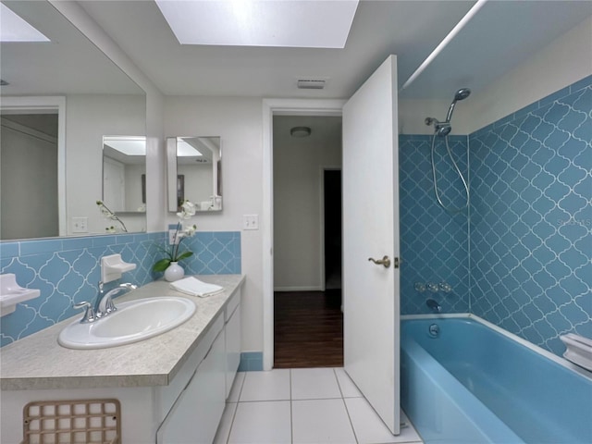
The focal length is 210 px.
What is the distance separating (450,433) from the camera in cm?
97

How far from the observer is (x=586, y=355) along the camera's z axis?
1.03m

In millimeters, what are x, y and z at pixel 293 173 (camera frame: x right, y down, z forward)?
(-39, -817, 3613)

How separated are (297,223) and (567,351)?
2976 millimetres

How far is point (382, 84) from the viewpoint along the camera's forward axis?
3.89 ft

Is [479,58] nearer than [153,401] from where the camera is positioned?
No

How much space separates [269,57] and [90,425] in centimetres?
175

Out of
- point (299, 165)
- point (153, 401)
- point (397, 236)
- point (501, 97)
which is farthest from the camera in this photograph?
point (299, 165)

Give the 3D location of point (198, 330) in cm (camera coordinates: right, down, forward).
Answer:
(-37, 42, 82)

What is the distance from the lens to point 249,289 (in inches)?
67.6

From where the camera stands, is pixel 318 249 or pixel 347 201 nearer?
pixel 347 201

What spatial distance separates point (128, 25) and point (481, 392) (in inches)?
116

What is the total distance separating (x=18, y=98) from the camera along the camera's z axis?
76cm

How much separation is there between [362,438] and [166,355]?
1177 millimetres

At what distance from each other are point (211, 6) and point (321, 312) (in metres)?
2.93

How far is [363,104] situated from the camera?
139 centimetres

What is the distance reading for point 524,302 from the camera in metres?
1.35

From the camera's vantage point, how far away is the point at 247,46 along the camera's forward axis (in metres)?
1.20

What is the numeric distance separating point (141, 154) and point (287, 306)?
245cm

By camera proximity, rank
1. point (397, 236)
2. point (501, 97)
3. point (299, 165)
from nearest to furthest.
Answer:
1. point (397, 236)
2. point (501, 97)
3. point (299, 165)

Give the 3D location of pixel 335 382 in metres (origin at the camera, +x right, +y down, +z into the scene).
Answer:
(0.29, 1.18, 1.58)

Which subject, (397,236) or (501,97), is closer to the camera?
(397,236)

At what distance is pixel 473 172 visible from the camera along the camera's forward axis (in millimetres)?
1713
